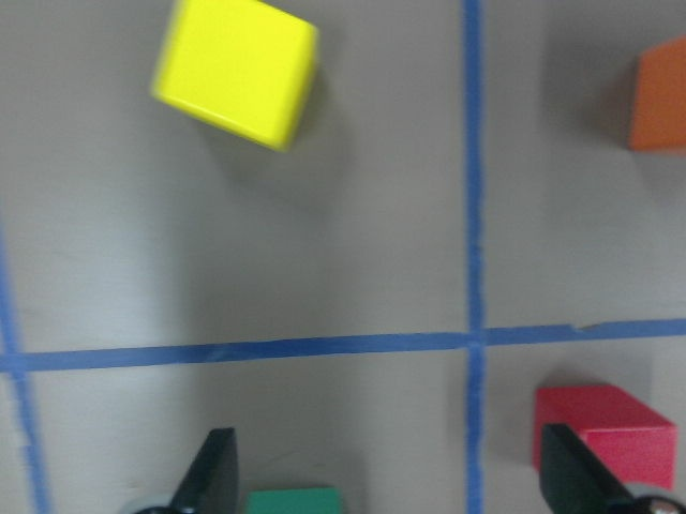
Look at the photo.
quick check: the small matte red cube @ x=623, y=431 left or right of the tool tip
right

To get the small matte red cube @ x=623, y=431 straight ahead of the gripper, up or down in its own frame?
down

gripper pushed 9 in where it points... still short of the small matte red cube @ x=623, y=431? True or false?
false

